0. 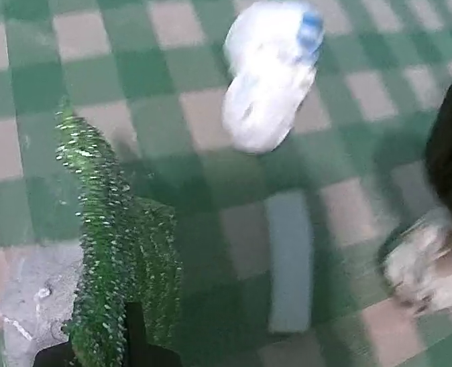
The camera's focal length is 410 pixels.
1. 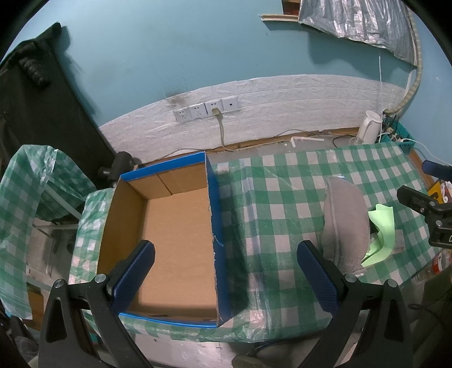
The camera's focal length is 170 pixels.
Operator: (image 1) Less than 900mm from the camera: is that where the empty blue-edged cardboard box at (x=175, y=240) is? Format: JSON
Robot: {"answer": true}
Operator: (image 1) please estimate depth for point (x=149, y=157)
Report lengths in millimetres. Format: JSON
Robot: {"answer_mm": 1047}
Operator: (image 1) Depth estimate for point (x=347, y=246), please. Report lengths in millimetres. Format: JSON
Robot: {"answer_mm": 217}
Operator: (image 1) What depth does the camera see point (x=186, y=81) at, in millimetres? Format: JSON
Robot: {"answer_mm": 690}
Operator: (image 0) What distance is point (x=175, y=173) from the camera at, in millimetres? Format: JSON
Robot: {"answer_mm": 208}
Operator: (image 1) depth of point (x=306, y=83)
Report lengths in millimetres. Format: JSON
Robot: {"answer_mm": 699}
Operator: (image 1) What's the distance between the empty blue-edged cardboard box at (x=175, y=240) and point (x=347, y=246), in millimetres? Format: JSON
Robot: {"answer_mm": 342}
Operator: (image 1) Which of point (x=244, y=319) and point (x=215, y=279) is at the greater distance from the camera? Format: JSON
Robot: {"answer": "point (x=244, y=319)"}
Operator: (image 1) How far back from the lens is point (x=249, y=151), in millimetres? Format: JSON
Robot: {"answer_mm": 1006}
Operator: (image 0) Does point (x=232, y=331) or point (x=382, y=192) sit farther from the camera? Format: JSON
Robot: {"answer": "point (x=382, y=192)"}
